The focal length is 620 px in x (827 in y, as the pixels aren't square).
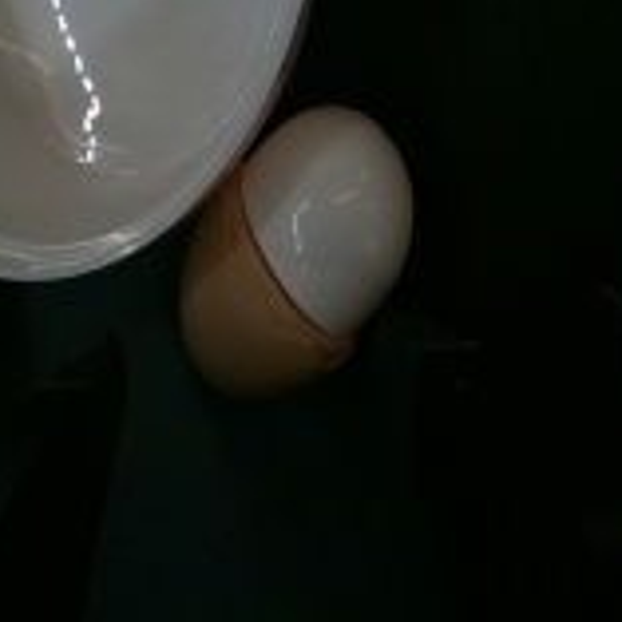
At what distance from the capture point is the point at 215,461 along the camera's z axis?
0.183m

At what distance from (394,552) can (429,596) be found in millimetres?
13

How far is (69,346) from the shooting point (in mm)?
182

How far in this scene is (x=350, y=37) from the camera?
0.160 m

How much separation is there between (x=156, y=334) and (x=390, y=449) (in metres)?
0.070

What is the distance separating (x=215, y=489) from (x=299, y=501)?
0.080ft

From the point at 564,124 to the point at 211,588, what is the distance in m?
0.138

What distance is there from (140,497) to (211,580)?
2.8cm

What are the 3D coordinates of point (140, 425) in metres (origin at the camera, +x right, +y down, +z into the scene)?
(-0.051, 0.026, 0.183)

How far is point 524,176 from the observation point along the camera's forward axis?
161 mm

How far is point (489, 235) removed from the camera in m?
0.165

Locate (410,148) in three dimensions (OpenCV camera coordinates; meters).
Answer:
(0.025, -0.032, 0.163)

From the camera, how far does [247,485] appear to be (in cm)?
18.3

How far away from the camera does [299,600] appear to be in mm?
187

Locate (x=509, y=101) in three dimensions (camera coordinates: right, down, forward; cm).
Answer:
(4.9, -3.9, 15.9)

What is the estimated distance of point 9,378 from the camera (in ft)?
0.608

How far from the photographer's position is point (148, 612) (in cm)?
19.4
